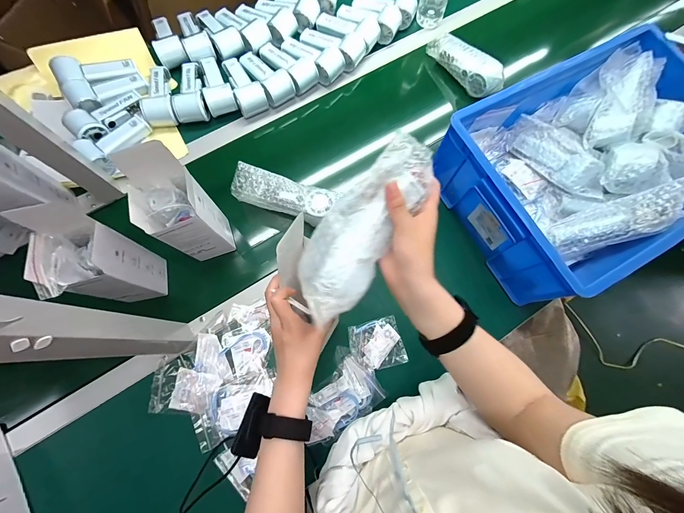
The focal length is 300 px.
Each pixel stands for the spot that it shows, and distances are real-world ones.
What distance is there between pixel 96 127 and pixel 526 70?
1.60 meters

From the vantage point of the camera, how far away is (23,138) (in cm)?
41.5

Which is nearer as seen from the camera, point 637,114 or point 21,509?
point 21,509

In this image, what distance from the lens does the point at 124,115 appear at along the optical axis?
0.62 metres

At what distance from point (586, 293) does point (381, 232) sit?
341 millimetres

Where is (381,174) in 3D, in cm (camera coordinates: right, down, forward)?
(3.9, -8.2, 30.1)

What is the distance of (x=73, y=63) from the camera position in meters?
0.61

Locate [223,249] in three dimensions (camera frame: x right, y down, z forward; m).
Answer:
(-0.226, -0.012, 0.565)

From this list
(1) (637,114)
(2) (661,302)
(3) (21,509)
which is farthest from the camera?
(2) (661,302)

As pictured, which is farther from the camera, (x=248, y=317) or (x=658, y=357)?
(x=658, y=357)

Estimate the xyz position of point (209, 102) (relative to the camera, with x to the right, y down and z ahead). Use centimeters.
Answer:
(-27.6, -31.7, 62.0)

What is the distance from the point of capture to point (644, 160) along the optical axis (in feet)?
1.69

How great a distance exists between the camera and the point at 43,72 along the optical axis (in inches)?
23.73

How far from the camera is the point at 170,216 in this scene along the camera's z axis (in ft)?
1.44

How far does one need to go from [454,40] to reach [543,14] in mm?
803

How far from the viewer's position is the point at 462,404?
1.278 feet

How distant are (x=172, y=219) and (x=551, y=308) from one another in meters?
1.08

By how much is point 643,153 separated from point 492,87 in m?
0.30

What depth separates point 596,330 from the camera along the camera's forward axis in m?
1.29

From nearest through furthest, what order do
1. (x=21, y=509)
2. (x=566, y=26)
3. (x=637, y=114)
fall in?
(x=21, y=509) → (x=637, y=114) → (x=566, y=26)

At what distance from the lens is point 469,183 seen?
0.54 meters

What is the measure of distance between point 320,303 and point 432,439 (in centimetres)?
23.4
